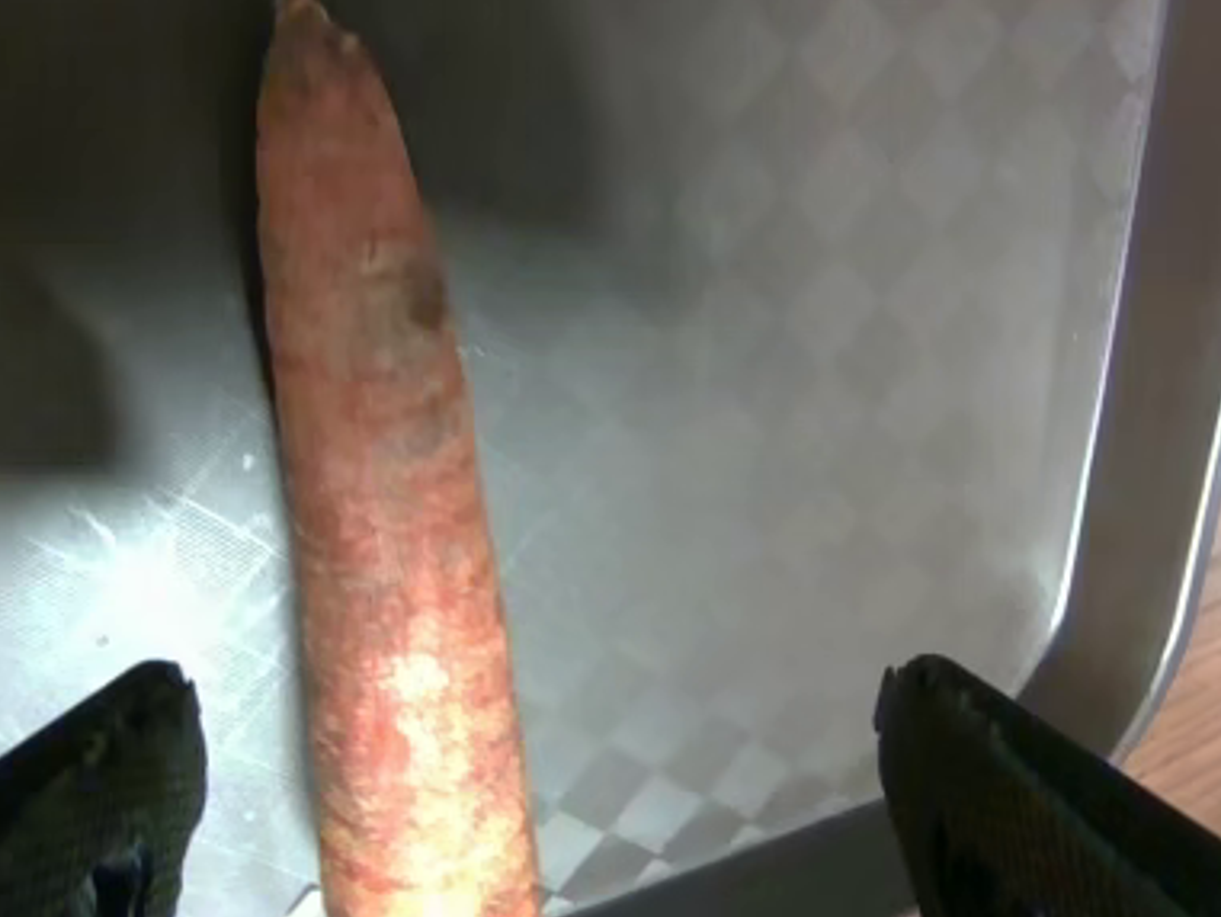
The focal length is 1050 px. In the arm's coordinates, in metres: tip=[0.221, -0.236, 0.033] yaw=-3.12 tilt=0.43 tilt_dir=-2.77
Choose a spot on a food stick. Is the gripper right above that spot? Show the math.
Food stick: at (382, 472)
Where the gripper would land: (455, 609)
Offset right in the picture ~ -0.008 m
Offset up in the picture ~ 0.016 m
Picture right, in the arm's axes = (cos(yaw), sin(yaw)) = (cos(-3.12), sin(-3.12)) = (-1.000, -0.022)
Picture up, in the arm's axes = (-sin(yaw), cos(yaw)) = (0.022, -1.000)
Move = offset right * picture right + offset up * picture up = -0.008 * (-1.000, -0.022) + 0.016 * (0.022, -1.000) = (0.008, -0.016) m
Target = tip + move = (0.221, -0.236) + (0.008, -0.016) = (0.229, -0.252) m
Length of the move = sqrt(0.008**2 + (-0.016)**2) = 0.018 m
Lined up (within 0.02 m)? 0.018 < 0.02, so yes
